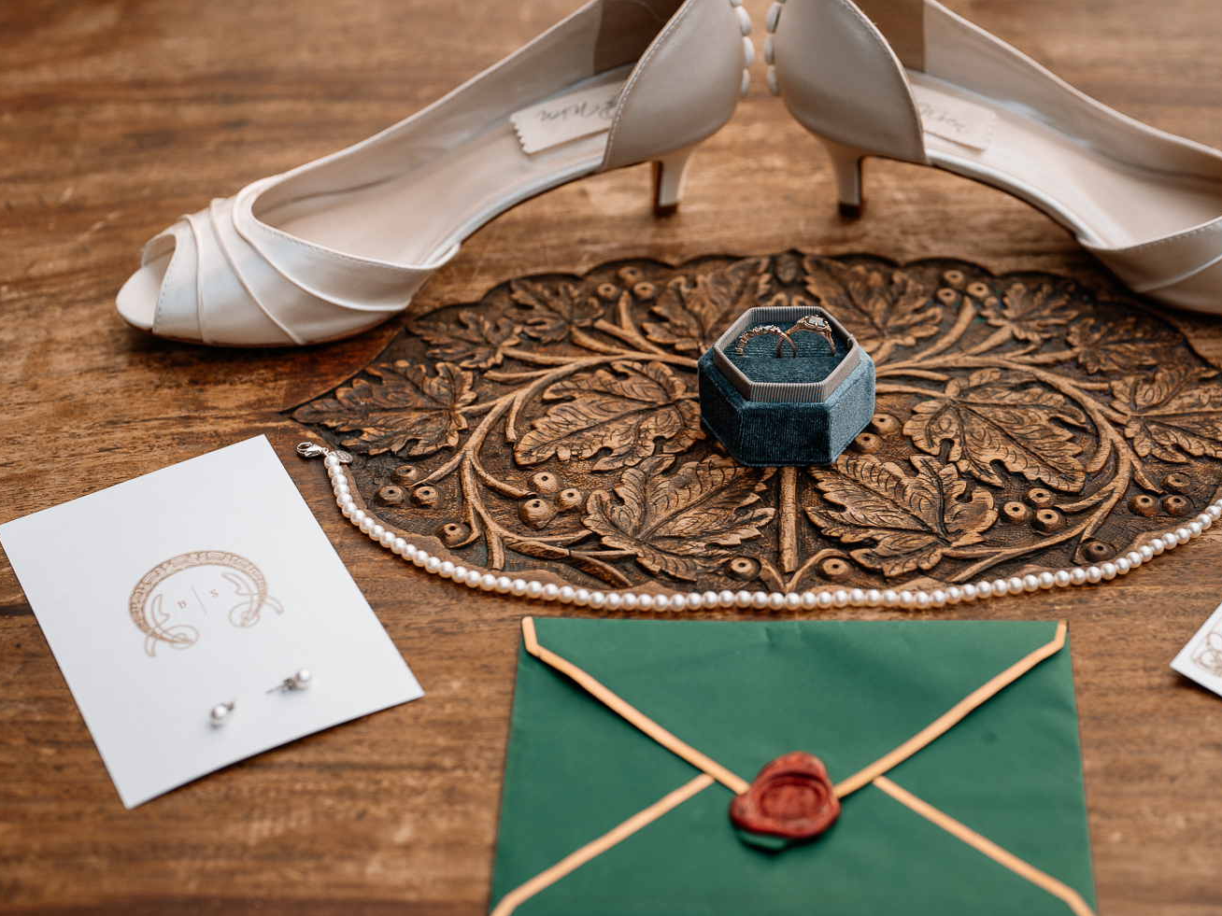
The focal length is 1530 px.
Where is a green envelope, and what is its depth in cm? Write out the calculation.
Pixel: (759, 709)
Opposite edges: (506, 779), (1076, 773)
Apparent size = sqrt((1076 - 506)^2 + (779 - 773)^2) = 570 px
Real size: about 16.7 cm
Depth = focal length * real size / apparent size = 1530 * 16.7 / 570 = 44.8 cm
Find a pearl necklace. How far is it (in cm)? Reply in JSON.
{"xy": [786, 601], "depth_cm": 49.1}
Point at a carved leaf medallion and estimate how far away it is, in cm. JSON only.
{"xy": [910, 488], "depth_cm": 52.8}
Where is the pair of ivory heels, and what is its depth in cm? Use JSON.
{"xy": [682, 98], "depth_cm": 60.2}
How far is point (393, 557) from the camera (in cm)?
51.0
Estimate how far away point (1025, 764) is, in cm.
45.1
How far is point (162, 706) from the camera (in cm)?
46.8
